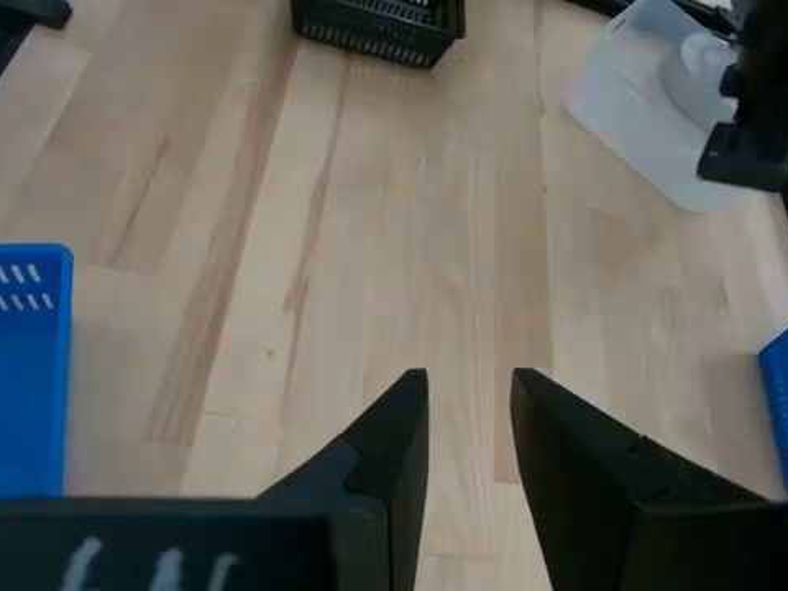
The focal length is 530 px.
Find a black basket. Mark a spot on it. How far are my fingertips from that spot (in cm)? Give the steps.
Where the fingertips would meet: at (468, 389), depth ≈ 10.9 cm
Black basket: at (403, 32), depth ≈ 44.9 cm
Forward = object depth - fingertip depth = 44.9 - 10.9 = 34.0 cm
Right of the fingertips ≈ -2.2 cm
Down from the fingertips ≈ -24.4 cm
Distance = √(forward² + right² + down²) = √(34.0² + (-2.2)² + (-24.4)²) = 41.9 cm
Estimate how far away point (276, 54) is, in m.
0.450
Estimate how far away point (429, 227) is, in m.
0.417
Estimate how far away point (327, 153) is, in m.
0.419
